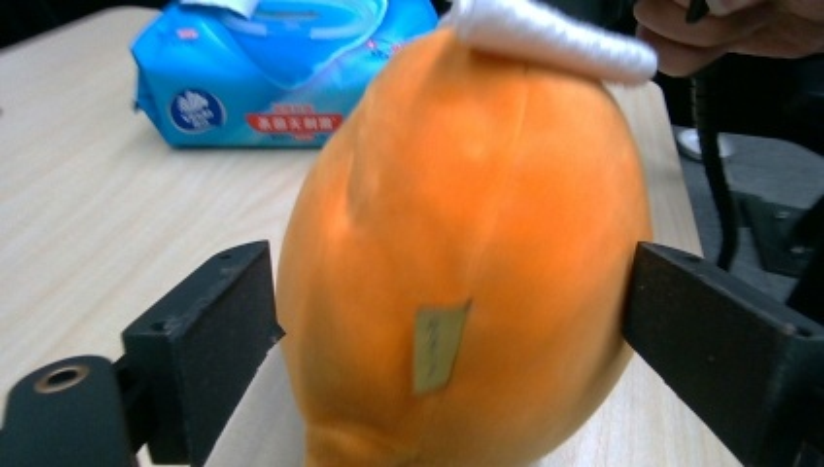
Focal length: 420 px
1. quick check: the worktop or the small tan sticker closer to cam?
the small tan sticker
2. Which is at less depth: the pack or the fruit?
the fruit
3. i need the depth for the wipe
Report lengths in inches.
about 3.3 inches
